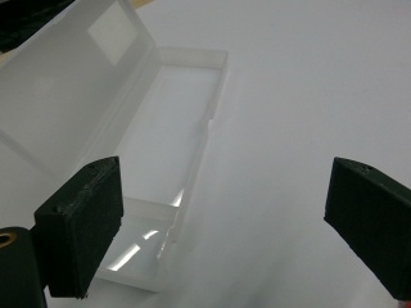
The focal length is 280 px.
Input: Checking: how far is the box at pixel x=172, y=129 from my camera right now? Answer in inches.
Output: 9.1
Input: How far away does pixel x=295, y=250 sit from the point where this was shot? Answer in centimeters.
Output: 16.3
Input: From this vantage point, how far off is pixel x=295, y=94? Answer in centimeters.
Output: 25.1
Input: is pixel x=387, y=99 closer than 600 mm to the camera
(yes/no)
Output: yes
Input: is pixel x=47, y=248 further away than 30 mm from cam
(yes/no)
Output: yes
